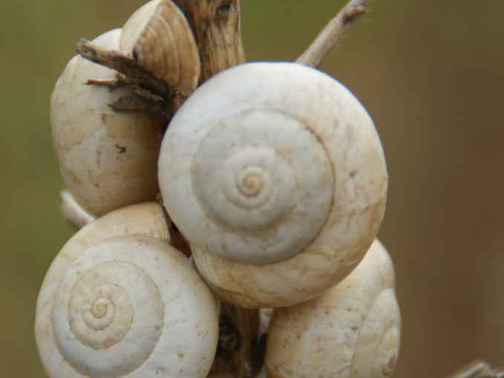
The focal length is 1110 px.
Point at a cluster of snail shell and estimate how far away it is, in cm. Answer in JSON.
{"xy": [169, 278], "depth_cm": 7.6}
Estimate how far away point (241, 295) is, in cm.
7.6
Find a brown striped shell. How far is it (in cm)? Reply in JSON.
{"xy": [163, 44], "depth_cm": 7.2}
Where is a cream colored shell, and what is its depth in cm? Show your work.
Location: (272, 183)
Edge pixels: (259, 62), (290, 303)
Apparent size = √((290 - 259)² + (303 - 62)²) = 243 px
Actual size ≈ 1.6 cm
Distance = focal length · actual size / apparent size = 1110 · 1.6 / 243 = 7.3 cm
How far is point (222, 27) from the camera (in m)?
0.077
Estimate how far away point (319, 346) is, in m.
0.080
